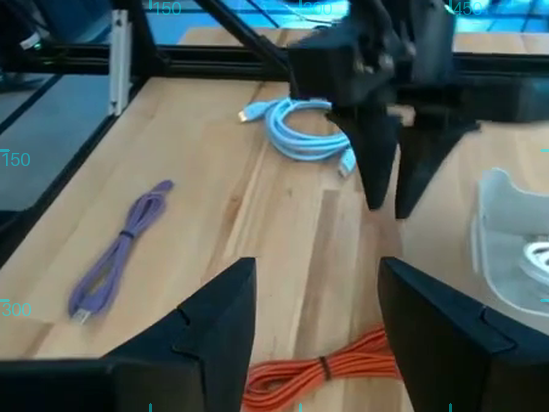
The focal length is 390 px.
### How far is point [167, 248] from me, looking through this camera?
about 41.0 centimeters

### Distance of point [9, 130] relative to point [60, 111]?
about 27.1 centimeters

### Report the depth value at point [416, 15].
about 22.1 centimeters

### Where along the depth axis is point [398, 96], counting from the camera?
about 25.8 centimeters

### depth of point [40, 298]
about 38.3 centimeters

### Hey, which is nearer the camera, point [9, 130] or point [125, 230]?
point [125, 230]

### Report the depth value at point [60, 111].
about 220.4 centimeters

